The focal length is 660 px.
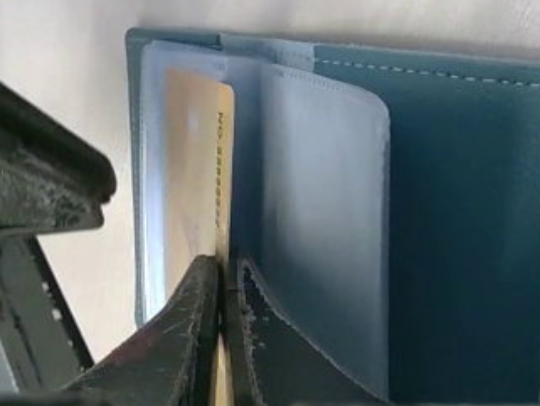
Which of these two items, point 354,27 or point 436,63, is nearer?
point 436,63

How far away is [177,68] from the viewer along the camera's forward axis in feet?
0.560

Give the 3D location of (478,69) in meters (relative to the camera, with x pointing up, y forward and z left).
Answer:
(0.020, 0.099, -0.031)

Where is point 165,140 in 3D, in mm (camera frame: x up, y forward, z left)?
(17, 183, 29)

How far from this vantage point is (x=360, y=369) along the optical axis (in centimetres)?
12.1

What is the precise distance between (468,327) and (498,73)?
0.133 ft

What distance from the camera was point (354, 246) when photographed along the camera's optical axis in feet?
0.395

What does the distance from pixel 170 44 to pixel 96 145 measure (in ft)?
0.291

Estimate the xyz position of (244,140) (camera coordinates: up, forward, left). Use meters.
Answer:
(0.014, 0.146, 0.006)

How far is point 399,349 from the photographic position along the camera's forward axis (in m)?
0.121

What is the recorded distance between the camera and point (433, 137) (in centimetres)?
10.7

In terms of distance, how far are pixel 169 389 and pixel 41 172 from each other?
0.319ft

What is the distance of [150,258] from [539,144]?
0.445ft

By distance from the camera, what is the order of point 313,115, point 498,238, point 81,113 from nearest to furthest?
point 498,238 < point 313,115 < point 81,113

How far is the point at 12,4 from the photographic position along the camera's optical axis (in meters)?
0.317

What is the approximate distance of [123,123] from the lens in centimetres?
22.7

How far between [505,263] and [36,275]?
12.09 inches

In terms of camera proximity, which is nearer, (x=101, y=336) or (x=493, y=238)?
(x=493, y=238)

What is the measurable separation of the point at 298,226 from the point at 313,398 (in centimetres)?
6.2

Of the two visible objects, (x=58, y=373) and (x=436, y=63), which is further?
(x=58, y=373)

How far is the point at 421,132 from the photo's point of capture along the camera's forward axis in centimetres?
10.9

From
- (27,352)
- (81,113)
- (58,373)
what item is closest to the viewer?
(81,113)

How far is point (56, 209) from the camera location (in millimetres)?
165
